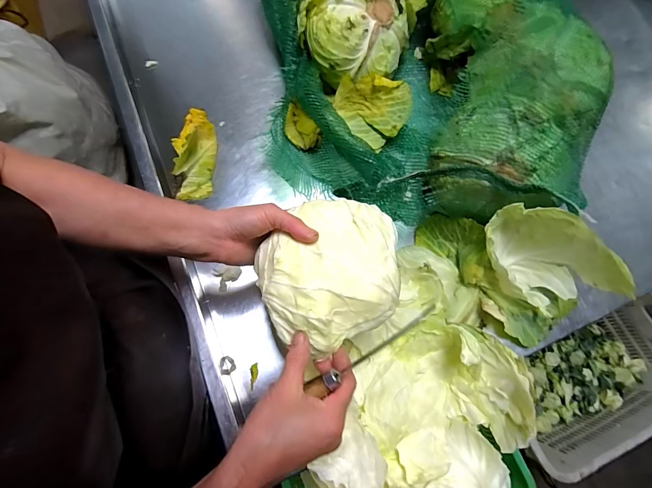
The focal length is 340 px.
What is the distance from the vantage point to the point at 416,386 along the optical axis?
0.451 metres

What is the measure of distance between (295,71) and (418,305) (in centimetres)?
41.9

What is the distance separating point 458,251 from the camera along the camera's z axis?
20.95 inches

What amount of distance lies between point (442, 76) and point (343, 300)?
530 mm

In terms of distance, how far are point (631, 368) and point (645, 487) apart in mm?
547

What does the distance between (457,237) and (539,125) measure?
0.186m

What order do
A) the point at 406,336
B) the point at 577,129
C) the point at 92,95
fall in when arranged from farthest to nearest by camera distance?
1. the point at 92,95
2. the point at 577,129
3. the point at 406,336

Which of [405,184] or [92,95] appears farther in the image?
[92,95]

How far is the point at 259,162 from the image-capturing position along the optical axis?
0.576 meters

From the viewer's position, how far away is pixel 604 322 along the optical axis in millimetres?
1260

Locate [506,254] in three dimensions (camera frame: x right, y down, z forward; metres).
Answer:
(0.271, 0.016, 0.506)

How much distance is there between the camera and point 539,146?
0.446 metres

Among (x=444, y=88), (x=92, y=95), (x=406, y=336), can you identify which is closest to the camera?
(x=406, y=336)

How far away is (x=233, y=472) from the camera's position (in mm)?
254

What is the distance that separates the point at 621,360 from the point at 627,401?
134 millimetres

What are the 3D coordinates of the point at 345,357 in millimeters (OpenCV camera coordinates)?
(20, 114, 338)

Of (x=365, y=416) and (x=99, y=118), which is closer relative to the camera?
(x=365, y=416)

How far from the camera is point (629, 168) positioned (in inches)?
24.33

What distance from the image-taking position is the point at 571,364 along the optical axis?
3.928 feet

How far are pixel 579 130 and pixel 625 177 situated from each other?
0.624 feet

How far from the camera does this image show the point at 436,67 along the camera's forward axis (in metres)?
0.650

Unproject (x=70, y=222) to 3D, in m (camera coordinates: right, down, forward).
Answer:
(-0.249, -0.021, 0.328)
